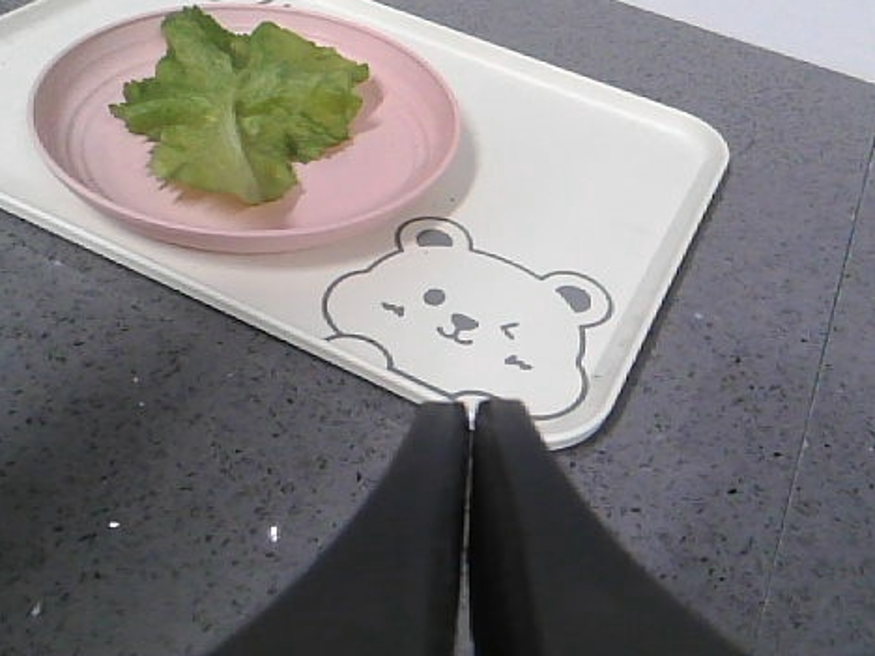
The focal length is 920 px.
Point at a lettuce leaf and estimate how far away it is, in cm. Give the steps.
Pixel: (236, 109)
Opposite edges: (155, 74), (328, 150)
Size in pixels = √((328 − 155)² + (150 − 74)²) = 189 px
Actual size ≈ 9.6 cm
Distance = focal length × actual size ÷ size in pixels = 920 × 9.6 ÷ 189 = 46.7 cm
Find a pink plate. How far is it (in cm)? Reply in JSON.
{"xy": [402, 144], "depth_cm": 46.2}
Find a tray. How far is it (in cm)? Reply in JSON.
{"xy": [518, 285], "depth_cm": 40.6}
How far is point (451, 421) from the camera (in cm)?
10.8
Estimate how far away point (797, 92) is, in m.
0.604
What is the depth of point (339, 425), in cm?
33.5
